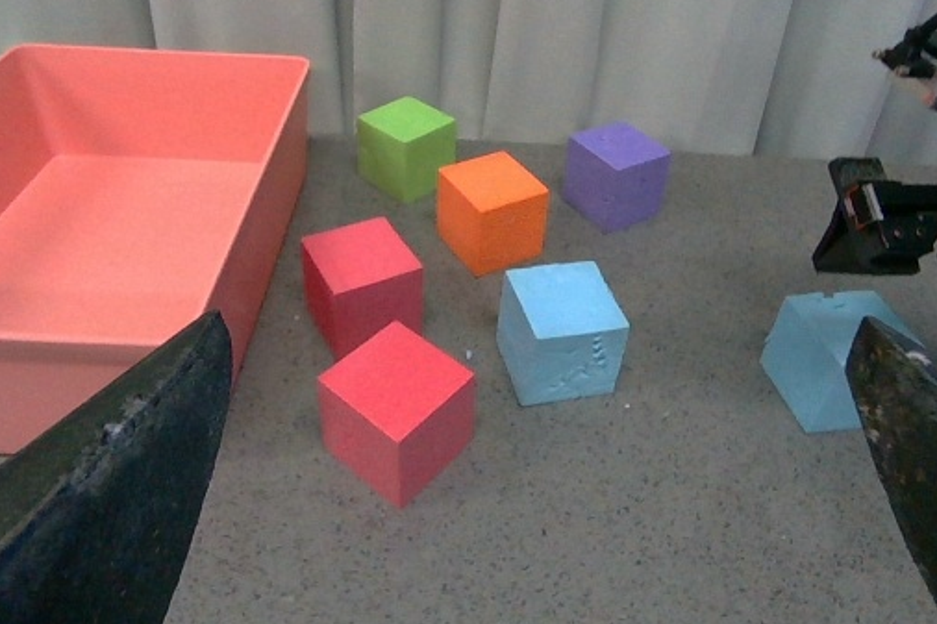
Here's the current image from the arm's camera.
To tow the purple cube @ (617, 167) farther from the red cube @ (399, 399), which way should the robot drag it, right or left?
right
At a constant speed, which of the purple cube @ (617, 167) or the red cube @ (399, 399) would the camera reach later if heading straight for it?
the purple cube
Which way should I push the red cube @ (399, 399) to get it farther from the purple cube @ (617, 167): right or left, from the camera's view?
left
Suppose a depth-based mist overlay is applied to the picture. Which of the red cube @ (399, 399) or the purple cube @ (617, 167) would be hidden more by the mist?
the purple cube
